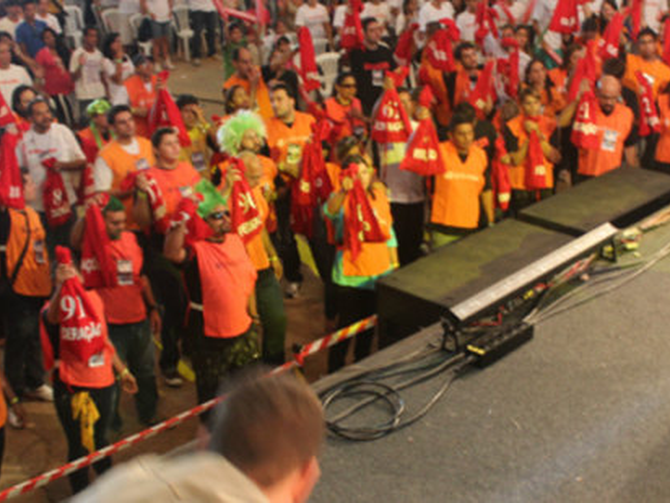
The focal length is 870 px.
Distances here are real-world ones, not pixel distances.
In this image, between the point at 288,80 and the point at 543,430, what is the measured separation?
5561 mm

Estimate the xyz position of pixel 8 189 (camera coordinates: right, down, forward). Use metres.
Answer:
(-1.89, -0.36, 5.30)

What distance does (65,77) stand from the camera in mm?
9553

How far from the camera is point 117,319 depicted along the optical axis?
4672mm

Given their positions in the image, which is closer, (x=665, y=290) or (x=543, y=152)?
(x=665, y=290)

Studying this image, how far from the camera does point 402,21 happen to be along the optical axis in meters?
10.7

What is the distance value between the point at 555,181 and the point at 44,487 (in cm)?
456

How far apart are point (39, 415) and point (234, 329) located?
164 cm

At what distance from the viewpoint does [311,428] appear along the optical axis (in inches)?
62.7

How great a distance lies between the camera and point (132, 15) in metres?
12.2

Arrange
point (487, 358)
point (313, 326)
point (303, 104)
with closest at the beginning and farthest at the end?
1. point (487, 358)
2. point (313, 326)
3. point (303, 104)

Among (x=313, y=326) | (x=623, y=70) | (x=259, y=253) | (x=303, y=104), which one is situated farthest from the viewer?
(x=303, y=104)

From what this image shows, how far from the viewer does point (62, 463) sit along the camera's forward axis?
4.86 metres

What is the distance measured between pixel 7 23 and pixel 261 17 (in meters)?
3.29

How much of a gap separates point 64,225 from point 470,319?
3284 mm

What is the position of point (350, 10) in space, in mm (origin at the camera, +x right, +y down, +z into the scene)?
(174, -2609, 9484)

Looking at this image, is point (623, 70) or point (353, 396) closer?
point (353, 396)

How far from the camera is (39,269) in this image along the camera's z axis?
17.0ft

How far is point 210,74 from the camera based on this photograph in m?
13.2

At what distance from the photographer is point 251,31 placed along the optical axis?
1092 centimetres

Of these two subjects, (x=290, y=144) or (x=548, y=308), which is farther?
(x=290, y=144)

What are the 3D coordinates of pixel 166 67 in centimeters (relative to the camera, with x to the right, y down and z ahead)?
(-239, -263, 1277)

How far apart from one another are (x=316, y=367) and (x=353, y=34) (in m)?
4.61
